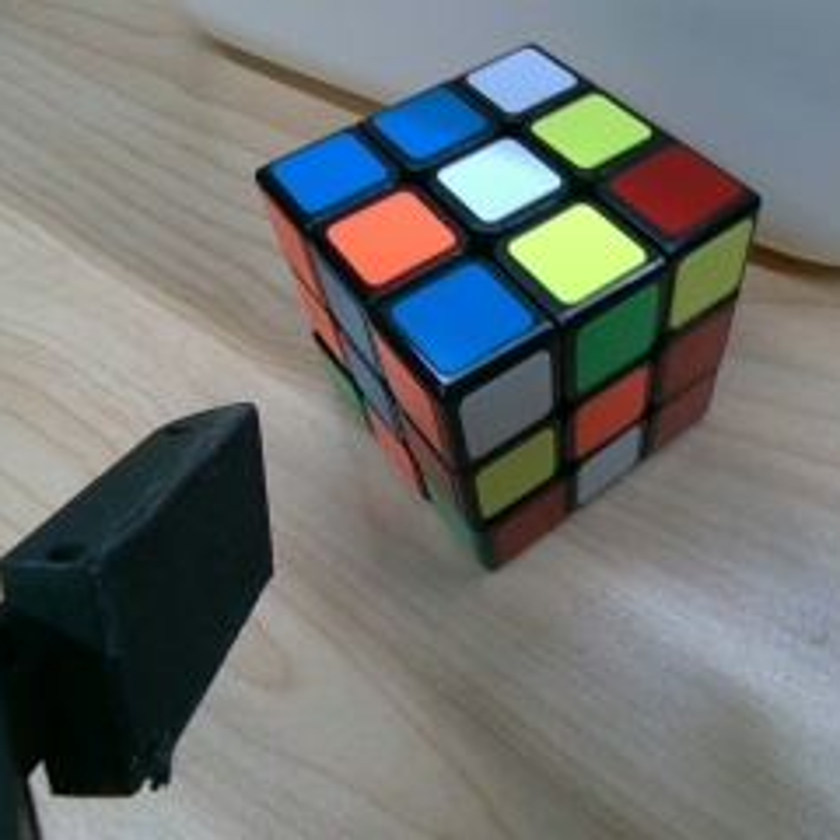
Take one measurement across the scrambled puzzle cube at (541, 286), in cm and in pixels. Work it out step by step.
Physical size ≈ 7.7 cm
Opposite edges: (404, 102), (661, 447)
Size in the image = √((661 - 404)² + (447 - 102)²) = 430 px
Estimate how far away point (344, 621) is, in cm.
13.7
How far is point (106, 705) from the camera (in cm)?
6.5
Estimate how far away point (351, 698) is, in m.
0.129
